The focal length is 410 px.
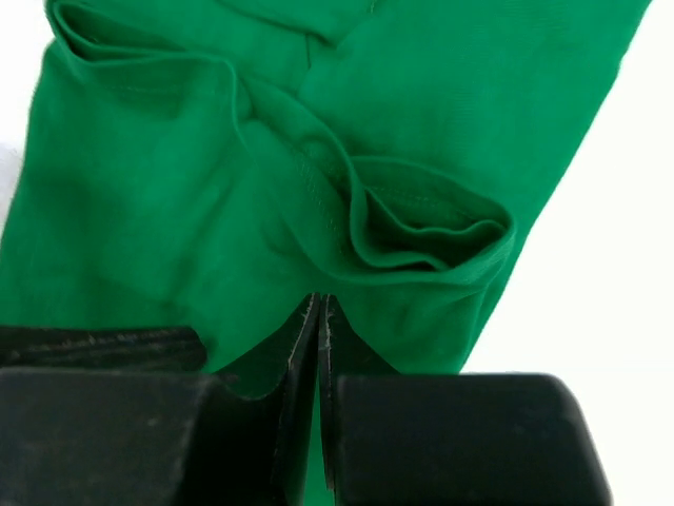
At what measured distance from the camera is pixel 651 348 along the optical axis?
181mm

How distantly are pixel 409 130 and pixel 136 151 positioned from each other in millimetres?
121

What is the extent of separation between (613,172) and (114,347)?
8.19 inches

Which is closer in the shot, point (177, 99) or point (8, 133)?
point (177, 99)

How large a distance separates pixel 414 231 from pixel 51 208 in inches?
6.62

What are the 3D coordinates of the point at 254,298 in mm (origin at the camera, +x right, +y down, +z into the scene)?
(-37, 17, 183)

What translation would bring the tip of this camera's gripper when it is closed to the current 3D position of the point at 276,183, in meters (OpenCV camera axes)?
(-0.018, -0.046, 0.013)

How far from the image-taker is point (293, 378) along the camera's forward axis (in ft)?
0.250

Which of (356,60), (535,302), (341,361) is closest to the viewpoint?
(341,361)

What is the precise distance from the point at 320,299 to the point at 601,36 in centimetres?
14.4

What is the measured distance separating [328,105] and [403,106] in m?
0.030

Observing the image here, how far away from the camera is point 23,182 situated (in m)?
0.190

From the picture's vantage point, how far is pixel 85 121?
0.603ft

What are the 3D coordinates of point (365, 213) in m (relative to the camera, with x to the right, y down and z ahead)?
(0.011, -0.018, 0.158)

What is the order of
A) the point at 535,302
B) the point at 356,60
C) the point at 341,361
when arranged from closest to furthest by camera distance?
1. the point at 341,361
2. the point at 356,60
3. the point at 535,302

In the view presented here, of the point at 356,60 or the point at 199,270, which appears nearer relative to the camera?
the point at 356,60

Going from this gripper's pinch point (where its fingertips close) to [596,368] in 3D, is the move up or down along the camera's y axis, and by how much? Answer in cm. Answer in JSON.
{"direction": "down", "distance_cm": 3.3}

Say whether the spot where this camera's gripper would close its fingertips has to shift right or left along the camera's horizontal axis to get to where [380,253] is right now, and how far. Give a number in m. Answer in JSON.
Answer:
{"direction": "right", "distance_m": 0.023}

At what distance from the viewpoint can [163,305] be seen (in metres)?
0.191

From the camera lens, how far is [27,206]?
0.192 m

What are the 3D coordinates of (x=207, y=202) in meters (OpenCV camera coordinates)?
(-0.057, -0.025, 0.181)

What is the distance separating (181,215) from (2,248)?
0.092 meters

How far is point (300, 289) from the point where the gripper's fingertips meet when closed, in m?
0.032

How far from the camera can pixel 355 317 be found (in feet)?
0.590

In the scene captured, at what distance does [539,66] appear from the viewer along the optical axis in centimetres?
15.4

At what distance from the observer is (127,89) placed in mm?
176

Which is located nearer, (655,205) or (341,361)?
(341,361)
